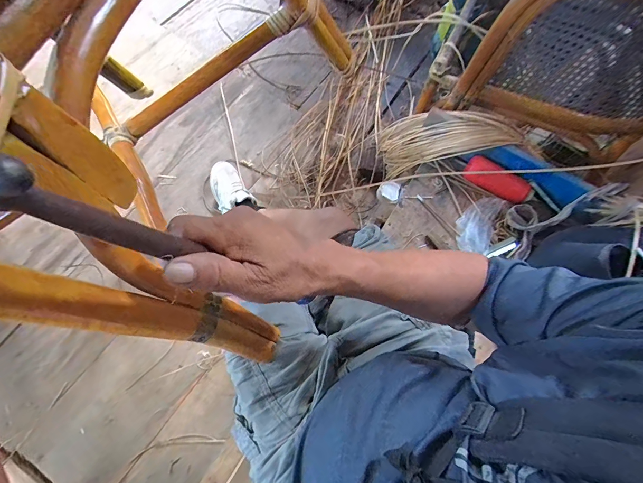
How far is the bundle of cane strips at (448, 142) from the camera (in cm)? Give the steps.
Edge pixels: (380, 154), (510, 121)
Real size ≈ 32.0 cm
Size in the image = √((510 − 380)² + (154 − 121)²) = 134 px
Focal length ≈ 320 px
Distance = focal length × real size ÷ size in the image = 320 × 32.0 ÷ 134 = 76.4 cm
